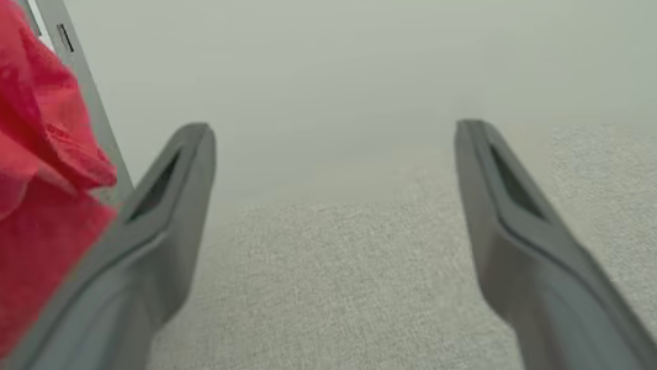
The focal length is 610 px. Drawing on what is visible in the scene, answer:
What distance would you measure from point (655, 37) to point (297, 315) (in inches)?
28.22

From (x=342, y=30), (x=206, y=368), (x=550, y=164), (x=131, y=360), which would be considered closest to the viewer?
(x=131, y=360)

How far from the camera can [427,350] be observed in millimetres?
326

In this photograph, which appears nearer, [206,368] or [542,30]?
[206,368]

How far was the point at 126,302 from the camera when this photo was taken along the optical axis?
7.8cm

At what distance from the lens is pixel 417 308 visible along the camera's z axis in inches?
13.87

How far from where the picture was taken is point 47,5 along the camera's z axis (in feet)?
2.231

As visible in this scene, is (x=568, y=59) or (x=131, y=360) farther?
(x=568, y=59)

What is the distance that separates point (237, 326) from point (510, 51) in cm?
58.2

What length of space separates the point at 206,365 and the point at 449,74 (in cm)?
56.1

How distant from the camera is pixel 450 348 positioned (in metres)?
0.325

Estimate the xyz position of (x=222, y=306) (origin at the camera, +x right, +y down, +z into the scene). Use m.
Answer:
(-0.065, 0.073, 0.387)

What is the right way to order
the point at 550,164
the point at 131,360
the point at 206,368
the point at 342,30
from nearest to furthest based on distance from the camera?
the point at 131,360
the point at 206,368
the point at 550,164
the point at 342,30

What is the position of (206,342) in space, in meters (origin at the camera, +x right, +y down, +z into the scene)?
(-0.069, 0.088, 0.362)

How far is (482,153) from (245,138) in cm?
70.9

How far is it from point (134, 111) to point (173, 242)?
27.88 inches

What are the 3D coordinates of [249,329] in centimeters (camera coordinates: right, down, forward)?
(-4.5, 8.2, 36.4)

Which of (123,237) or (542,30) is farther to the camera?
(542,30)

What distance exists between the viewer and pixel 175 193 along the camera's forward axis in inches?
3.69

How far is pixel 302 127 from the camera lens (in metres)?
0.800

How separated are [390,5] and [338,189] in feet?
1.121

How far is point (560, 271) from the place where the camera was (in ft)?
0.263

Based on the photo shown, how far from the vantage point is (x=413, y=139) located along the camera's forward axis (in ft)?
2.725
